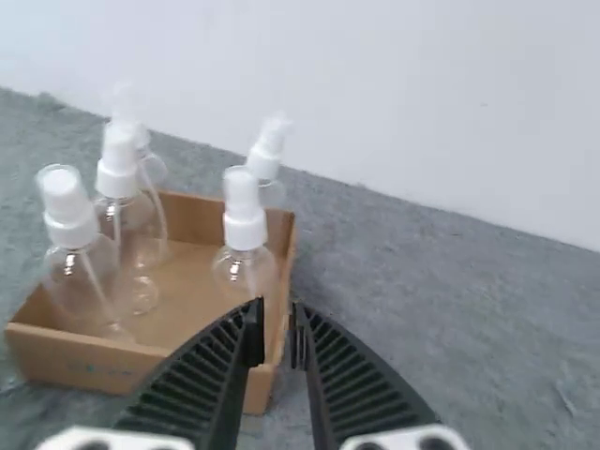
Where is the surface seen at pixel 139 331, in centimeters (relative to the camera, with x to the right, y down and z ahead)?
(-12.1, 7.5, 30.3)

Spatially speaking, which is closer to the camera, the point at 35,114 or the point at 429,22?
the point at 429,22

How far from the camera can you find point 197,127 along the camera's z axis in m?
0.514

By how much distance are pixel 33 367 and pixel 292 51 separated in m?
0.353

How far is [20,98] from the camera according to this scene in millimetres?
536

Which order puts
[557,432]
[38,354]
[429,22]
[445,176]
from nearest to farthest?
[38,354] < [557,432] < [429,22] < [445,176]

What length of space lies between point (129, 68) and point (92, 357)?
36.4 centimetres

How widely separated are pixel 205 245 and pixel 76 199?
182 mm

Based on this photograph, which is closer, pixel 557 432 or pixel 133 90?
pixel 557 432

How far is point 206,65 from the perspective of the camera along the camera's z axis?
466 mm

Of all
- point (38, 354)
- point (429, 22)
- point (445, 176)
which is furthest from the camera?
point (445, 176)

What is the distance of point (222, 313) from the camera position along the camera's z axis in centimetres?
32.6

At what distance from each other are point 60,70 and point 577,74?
56.2 centimetres

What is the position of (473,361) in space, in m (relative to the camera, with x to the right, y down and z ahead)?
(0.127, 0.105, 0.327)

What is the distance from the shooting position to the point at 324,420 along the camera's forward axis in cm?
8.3

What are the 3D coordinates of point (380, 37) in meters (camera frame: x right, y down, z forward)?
(0.068, -0.180, 0.406)

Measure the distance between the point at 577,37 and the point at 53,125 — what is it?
55.3cm

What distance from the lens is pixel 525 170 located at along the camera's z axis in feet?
1.474

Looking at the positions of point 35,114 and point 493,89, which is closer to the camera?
point 493,89

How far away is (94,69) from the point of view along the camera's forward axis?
0.502 meters

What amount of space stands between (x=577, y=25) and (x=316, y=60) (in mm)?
234

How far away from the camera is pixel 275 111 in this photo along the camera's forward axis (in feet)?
1.572

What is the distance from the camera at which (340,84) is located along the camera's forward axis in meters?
0.443
